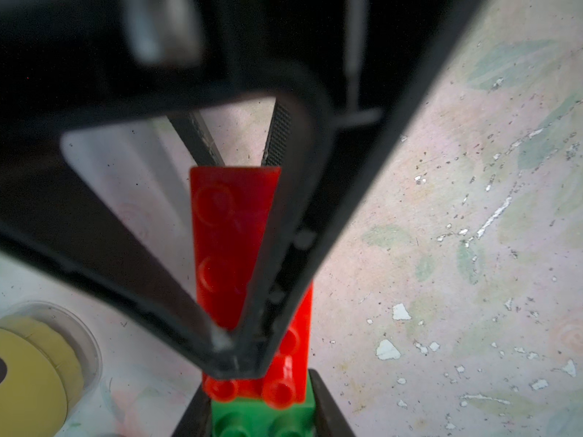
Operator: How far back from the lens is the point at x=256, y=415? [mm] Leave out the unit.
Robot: 67
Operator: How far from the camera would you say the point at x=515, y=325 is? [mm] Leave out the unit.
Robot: 214
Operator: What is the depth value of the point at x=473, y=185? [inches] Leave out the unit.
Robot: 7.6
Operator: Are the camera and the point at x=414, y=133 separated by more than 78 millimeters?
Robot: Yes
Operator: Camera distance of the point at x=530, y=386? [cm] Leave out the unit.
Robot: 22.5
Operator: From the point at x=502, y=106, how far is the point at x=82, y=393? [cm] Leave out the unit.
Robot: 37.8
